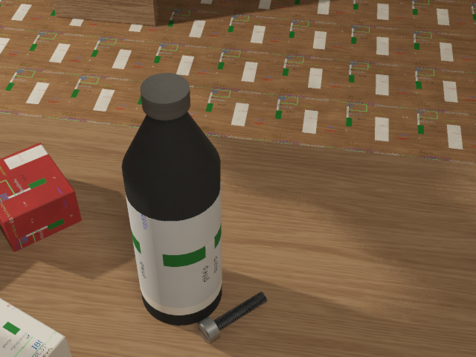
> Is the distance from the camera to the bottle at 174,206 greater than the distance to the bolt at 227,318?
no
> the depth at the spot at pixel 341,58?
That's 187.6 centimeters.
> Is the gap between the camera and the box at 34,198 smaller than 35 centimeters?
no
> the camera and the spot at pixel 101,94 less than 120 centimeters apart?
no
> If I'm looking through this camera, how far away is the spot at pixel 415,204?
Depth: 64.6 centimeters.
